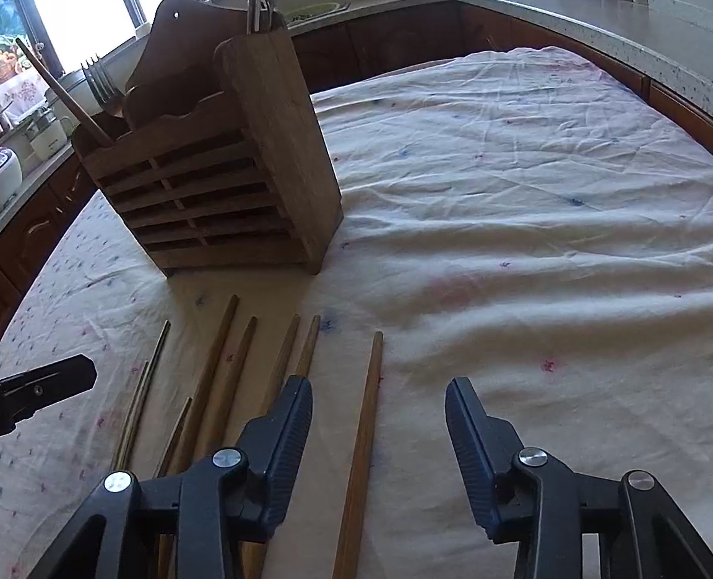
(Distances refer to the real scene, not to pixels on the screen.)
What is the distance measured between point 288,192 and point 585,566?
213 mm

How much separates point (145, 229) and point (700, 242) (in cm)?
36.0

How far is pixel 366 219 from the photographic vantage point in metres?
0.247

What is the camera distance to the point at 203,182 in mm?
192

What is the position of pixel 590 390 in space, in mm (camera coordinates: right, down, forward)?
(94, 41, 130)

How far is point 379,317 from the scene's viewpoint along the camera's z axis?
7.43 inches

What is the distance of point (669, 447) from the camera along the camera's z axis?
0.329 ft

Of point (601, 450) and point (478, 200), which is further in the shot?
point (478, 200)

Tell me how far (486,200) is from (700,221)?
145mm

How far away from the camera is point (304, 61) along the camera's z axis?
1.083m

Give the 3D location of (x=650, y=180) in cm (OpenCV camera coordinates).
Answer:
(19.9, -7.5, 19.5)

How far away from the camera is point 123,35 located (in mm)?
1470

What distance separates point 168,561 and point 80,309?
0.860 feet

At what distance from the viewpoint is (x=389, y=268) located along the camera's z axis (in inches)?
8.24

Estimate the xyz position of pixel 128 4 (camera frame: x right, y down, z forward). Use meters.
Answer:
(-1.258, -1.523, 1.339)

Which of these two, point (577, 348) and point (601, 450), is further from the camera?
point (577, 348)

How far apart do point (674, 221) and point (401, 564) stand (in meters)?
0.230

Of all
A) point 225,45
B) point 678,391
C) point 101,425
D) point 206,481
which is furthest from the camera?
point 101,425

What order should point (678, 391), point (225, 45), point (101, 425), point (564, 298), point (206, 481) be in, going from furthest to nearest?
1. point (101, 425)
2. point (564, 298)
3. point (225, 45)
4. point (678, 391)
5. point (206, 481)

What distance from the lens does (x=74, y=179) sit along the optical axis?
108.8 centimetres

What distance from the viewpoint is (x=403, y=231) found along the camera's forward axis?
8.87 inches

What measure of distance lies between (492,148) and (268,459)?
0.269 metres

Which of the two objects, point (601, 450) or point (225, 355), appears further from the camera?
point (225, 355)
